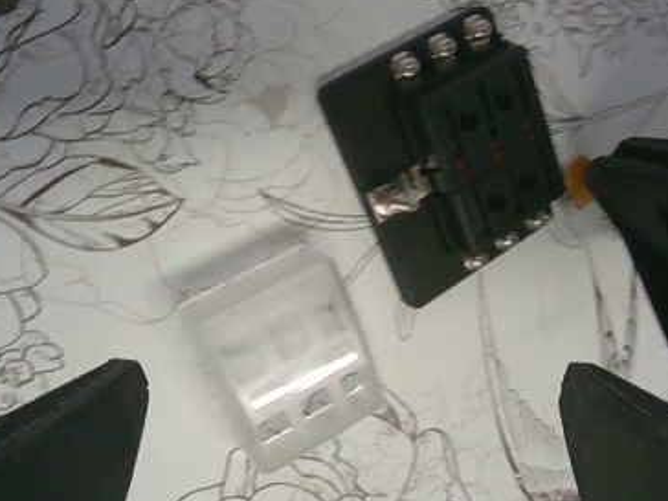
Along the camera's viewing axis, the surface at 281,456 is 0.225 m out.
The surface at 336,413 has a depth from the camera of 0.229 m.
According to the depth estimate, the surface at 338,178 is 0.239 m from the camera.
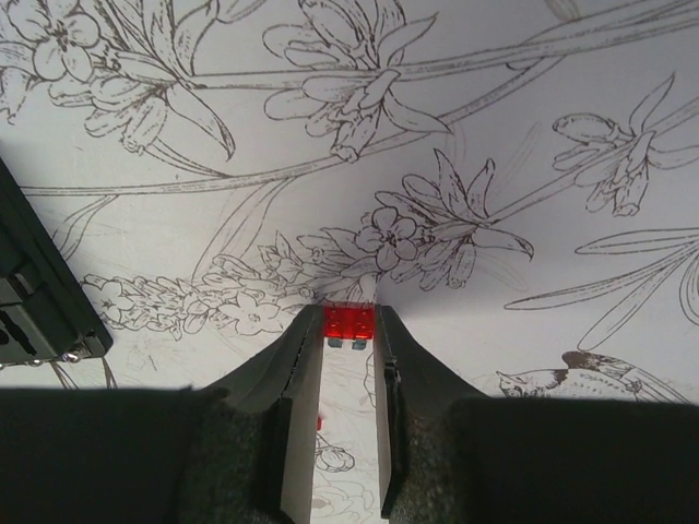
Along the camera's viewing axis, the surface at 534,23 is 0.101 m out.
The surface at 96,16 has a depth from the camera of 0.102 m.
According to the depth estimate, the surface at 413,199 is 0.127 m from the camera.
